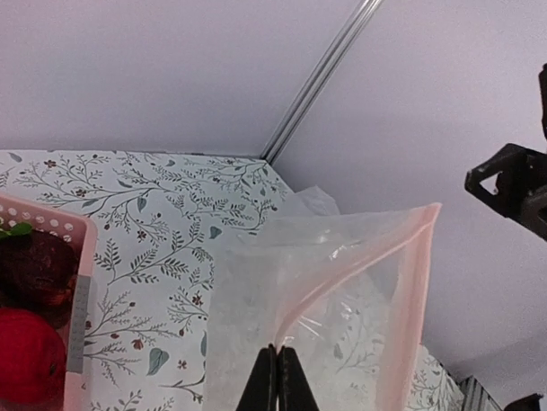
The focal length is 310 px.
- Do you think the spot at pixel (x=522, y=97) or the spot at pixel (x=86, y=78) is closer to the camera?
- the spot at pixel (x=86, y=78)
- What distance separates the spot at pixel (x=511, y=129) from the spot at pixel (x=445, y=257)? Use cm.
- 28.6 centimeters
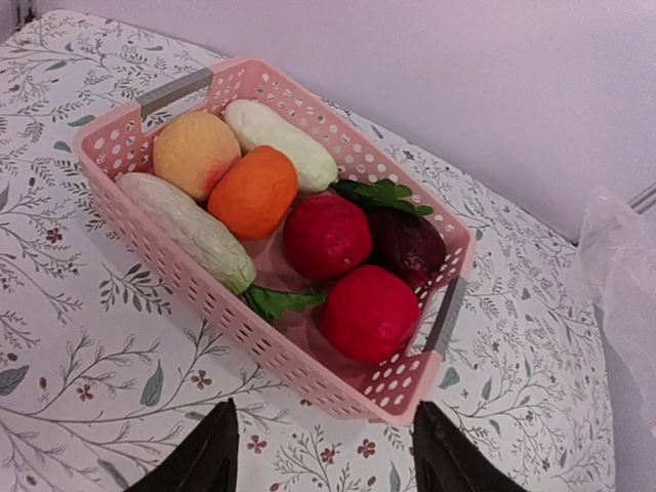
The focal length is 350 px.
- Do you think the spot at pixel (x=472, y=126) or the spot at pixel (x=416, y=319) is closer to the camera?
- the spot at pixel (x=416, y=319)
- What distance separates the spot at pixel (x=532, y=434) from the spot at pixel (x=373, y=293)? Use cm.
- 31.4 centimeters
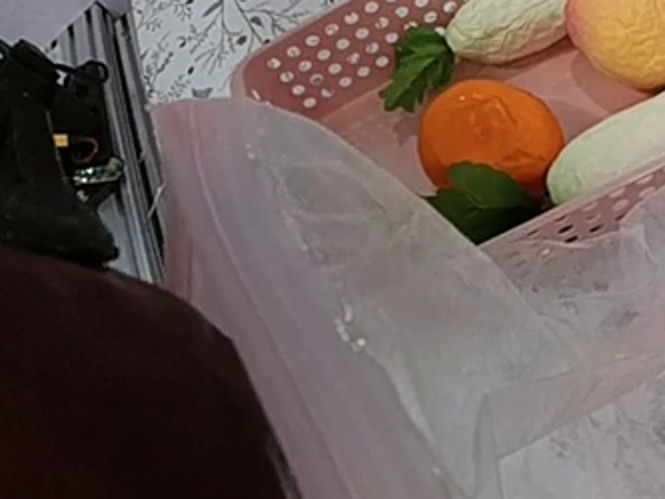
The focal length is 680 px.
- Do you think the spot at pixel (x=630, y=452) or the spot at pixel (x=254, y=70) is closer to the camera?
- the spot at pixel (x=630, y=452)
- What distance separates the spot at pixel (x=630, y=452) from the spot at pixel (x=308, y=70)? Use cm.
- 31.9 centimeters
